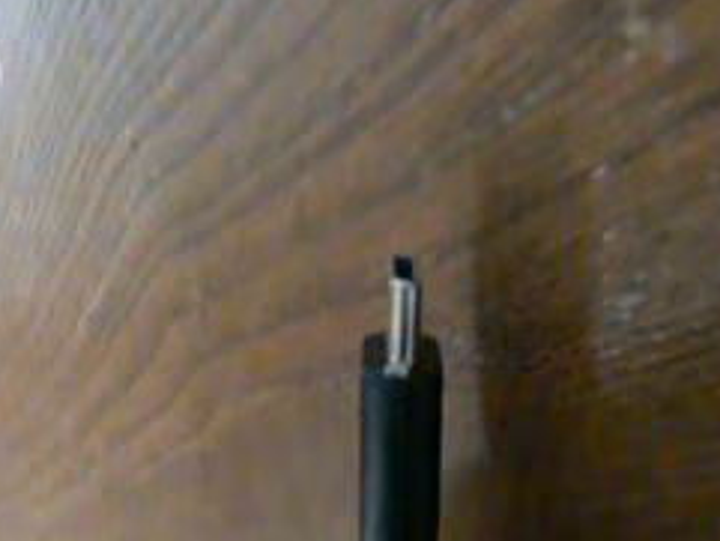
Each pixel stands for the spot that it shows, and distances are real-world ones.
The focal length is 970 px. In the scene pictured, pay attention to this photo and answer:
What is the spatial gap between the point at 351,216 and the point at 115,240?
78mm

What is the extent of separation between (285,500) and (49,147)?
9.4 centimetres

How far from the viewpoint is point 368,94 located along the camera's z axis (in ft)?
0.301

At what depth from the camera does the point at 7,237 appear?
0.775 ft

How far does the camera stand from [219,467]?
14.7 centimetres

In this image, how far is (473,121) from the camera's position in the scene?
3.14 inches

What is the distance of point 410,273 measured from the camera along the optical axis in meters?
0.083

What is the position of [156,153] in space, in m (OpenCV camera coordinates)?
(-0.029, -0.017, 0.142)

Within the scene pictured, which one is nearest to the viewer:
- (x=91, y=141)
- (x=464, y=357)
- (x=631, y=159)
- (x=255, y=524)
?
(x=631, y=159)

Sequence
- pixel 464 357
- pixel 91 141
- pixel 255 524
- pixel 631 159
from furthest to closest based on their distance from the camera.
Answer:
pixel 91 141
pixel 255 524
pixel 464 357
pixel 631 159

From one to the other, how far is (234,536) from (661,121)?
0.350ft

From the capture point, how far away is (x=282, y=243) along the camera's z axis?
0.373 ft

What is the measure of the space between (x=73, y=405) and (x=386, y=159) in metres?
0.149

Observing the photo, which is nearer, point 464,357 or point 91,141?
point 464,357

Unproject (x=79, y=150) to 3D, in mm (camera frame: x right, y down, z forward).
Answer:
(-49, -21, 172)

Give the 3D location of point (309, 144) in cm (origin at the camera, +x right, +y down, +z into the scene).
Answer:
(-0.5, -1.3, 10.4)

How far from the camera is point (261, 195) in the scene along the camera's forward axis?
0.379 feet

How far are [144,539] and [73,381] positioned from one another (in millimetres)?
41

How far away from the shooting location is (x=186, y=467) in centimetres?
16.1

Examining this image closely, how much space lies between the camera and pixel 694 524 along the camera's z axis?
6.8 cm

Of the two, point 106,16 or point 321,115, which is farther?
point 106,16

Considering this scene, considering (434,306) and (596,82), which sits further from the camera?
(434,306)

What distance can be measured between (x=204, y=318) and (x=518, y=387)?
69 mm
